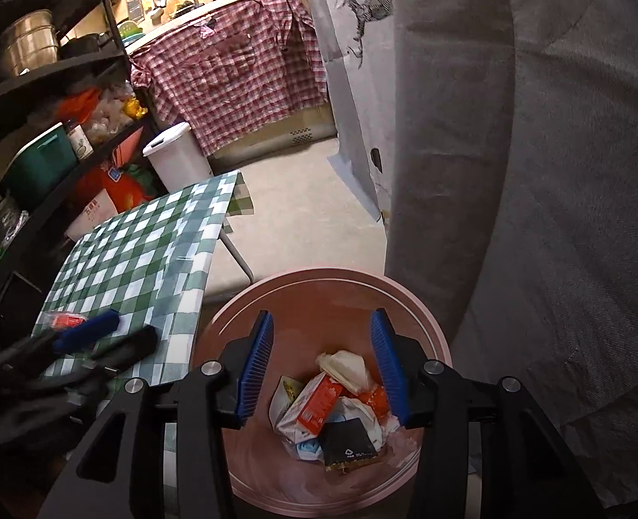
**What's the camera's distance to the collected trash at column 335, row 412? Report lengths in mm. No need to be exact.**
354 millimeters.

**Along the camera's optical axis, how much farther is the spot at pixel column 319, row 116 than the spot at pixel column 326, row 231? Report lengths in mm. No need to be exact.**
367 millimeters.

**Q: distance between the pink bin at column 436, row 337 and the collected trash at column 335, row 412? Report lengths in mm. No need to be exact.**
226 millimeters.

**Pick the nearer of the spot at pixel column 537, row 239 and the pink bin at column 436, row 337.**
The spot at pixel column 537, row 239.

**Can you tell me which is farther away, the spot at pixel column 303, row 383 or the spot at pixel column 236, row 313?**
The spot at pixel column 303, row 383.

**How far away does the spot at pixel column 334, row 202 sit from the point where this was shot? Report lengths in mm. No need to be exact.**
872 millimeters.

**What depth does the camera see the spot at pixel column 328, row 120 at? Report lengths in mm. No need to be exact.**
1172 millimeters.

